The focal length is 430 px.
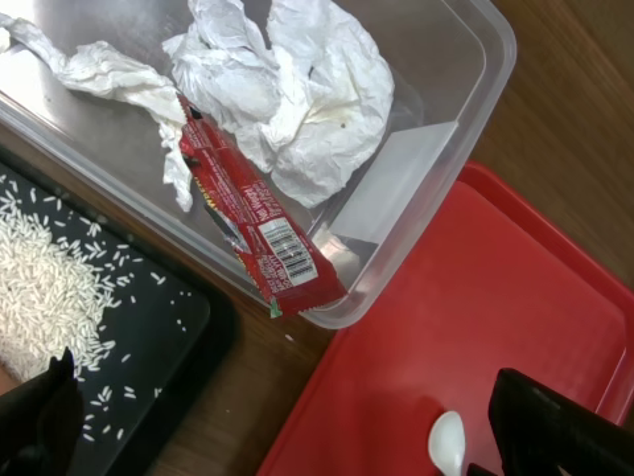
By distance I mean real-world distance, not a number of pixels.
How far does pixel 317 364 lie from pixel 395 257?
5.36 inches

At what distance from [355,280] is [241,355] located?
122mm

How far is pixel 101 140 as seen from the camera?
0.25 m

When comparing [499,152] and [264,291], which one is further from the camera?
[499,152]

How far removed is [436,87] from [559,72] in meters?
0.20

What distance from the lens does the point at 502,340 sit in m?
0.37

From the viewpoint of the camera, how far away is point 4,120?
0.23 metres

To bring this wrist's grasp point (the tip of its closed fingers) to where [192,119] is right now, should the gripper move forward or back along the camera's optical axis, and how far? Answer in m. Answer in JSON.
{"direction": "forward", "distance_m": 0.112}

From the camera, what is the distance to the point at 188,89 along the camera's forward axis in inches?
9.83

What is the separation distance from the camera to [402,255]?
21.2 centimetres

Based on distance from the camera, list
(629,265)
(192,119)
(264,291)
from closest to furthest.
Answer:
(264,291) → (192,119) → (629,265)

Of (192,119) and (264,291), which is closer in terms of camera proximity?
(264,291)

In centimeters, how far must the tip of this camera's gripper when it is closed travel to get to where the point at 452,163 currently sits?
16.4

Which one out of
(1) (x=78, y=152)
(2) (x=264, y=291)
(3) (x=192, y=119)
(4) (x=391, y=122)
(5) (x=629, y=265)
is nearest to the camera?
(2) (x=264, y=291)

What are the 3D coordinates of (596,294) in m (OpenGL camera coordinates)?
(0.259, -0.052, -0.415)

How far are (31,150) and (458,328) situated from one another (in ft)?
1.08

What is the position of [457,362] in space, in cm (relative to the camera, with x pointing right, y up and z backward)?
(11.4, -10.2, -35.7)

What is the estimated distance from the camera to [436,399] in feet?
1.15

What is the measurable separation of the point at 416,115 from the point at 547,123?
0.562ft

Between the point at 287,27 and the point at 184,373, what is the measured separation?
22.6 centimetres

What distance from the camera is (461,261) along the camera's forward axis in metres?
0.35

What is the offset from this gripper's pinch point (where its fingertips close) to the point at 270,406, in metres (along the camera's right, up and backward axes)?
(-0.025, -0.085, -0.205)

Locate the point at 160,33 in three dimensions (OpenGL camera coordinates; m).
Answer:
(-0.097, 0.126, -0.257)

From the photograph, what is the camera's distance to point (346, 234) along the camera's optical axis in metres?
0.26

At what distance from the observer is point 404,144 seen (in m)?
0.26

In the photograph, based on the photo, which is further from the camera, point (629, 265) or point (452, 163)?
point (629, 265)

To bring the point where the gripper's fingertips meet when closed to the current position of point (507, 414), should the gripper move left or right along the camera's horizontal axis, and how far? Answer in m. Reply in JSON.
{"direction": "right", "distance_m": 0.047}
